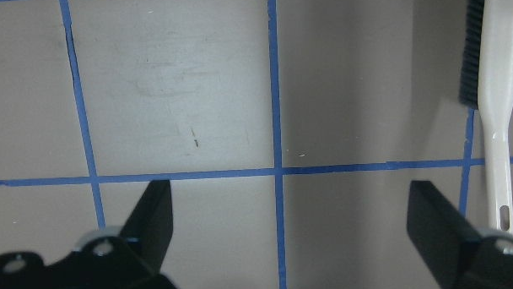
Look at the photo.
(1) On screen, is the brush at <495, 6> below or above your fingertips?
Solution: Above
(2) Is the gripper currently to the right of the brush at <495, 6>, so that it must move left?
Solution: Nope
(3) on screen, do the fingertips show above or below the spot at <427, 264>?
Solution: Above
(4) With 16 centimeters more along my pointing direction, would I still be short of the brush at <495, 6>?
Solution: Yep
